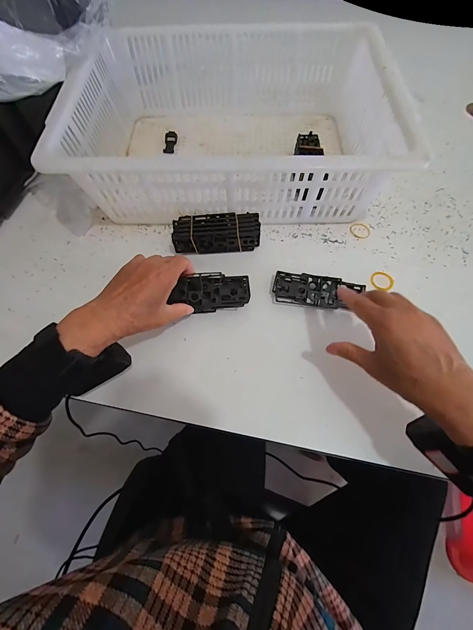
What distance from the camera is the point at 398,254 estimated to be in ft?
1.49

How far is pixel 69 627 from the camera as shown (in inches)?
6.91

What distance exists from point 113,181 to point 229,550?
44.0cm

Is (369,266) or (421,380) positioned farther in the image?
(369,266)

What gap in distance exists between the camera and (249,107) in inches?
24.05

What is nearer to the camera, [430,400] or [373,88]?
[430,400]

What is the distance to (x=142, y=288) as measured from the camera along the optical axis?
0.31 m

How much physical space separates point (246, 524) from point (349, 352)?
259 mm

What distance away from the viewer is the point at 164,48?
0.54 m

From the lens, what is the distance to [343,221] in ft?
1.56

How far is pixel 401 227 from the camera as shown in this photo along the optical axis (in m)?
0.48

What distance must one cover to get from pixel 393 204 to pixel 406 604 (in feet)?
2.10

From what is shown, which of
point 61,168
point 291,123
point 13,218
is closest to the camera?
point 61,168

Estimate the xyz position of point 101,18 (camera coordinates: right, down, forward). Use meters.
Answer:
(-0.216, -0.476, 0.471)

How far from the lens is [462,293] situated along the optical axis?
0.42 metres

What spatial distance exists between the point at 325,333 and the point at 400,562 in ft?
1.37

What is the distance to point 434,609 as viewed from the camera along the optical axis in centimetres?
89.0

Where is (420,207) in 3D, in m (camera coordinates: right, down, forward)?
(0.311, -0.182, 0.497)

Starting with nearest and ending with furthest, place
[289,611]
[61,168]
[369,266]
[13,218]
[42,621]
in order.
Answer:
[42,621]
[289,611]
[61,168]
[369,266]
[13,218]

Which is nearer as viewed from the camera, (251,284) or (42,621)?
(42,621)

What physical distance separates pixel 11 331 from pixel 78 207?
21.9cm

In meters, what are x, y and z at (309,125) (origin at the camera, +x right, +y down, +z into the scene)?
(0.151, -0.391, 0.605)

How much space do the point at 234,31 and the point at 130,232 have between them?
40.4 centimetres
